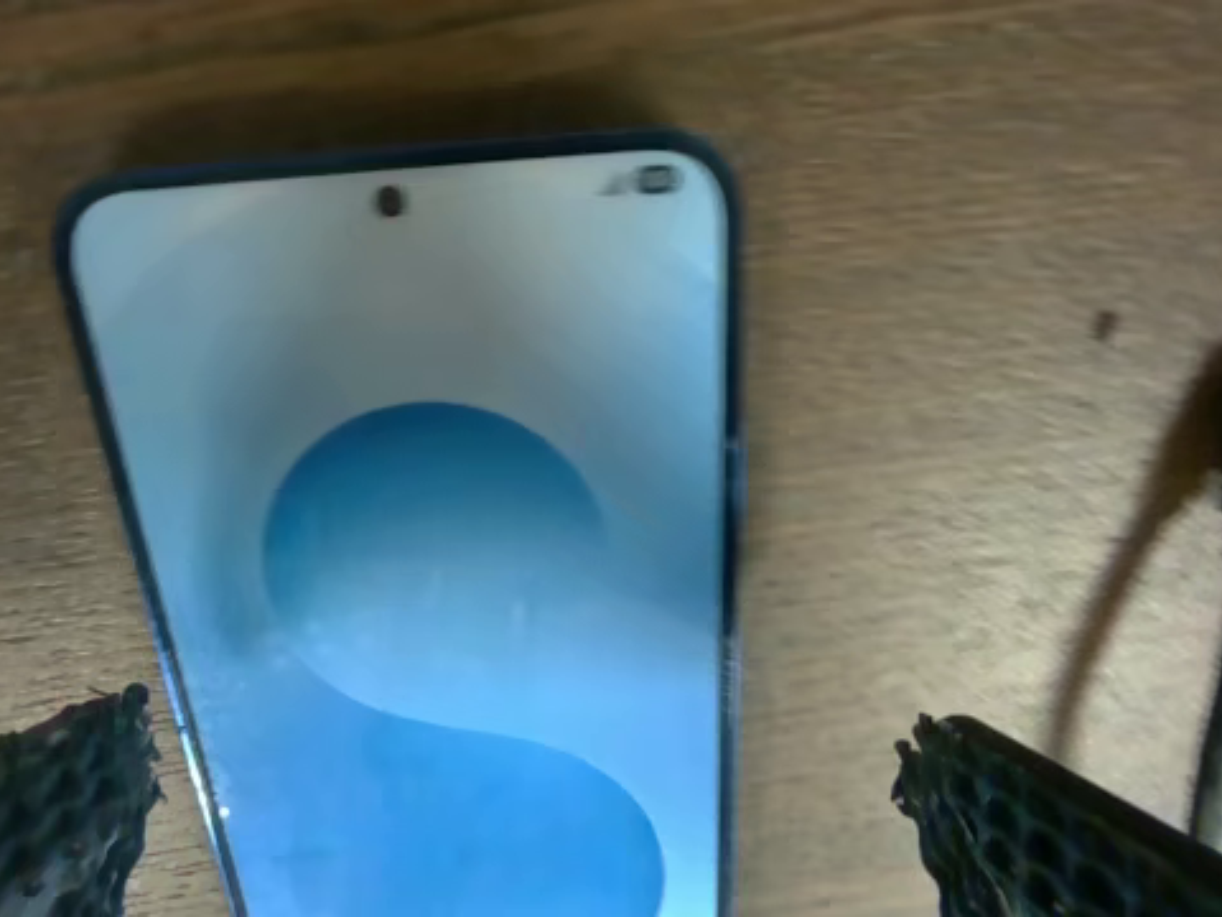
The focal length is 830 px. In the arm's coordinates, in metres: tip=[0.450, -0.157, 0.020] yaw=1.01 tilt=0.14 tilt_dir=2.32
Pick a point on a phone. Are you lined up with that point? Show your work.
Phone: pixel (406, 340)
Where the gripper would land: (535, 676)
Error right in the picture ~ -0.014 m
Error up in the picture ~ 0.045 m
Picture right, in the arm's axes = (cos(yaw), sin(yaw)) = (cos(1.01), sin(1.01)) = (0.532, 0.847)
Picture up, in the arm's axes = (-sin(yaw), cos(yaw)) = (-0.847, 0.532)
Move = error right * picture right + error up * picture up = -0.014 * (0.532, 0.847) + 0.045 * (-0.847, 0.532) = (-0.046, 0.012) m
New position = tip + move = (0.450, -0.157) + (-0.046, 0.012) = (0.404, -0.145) m
Distance to move = sqrt((-0.046)**2 + 0.012**2) = 0.048 m
Lined up (within 0.02 m)? 0.048 >= 0.02, so no
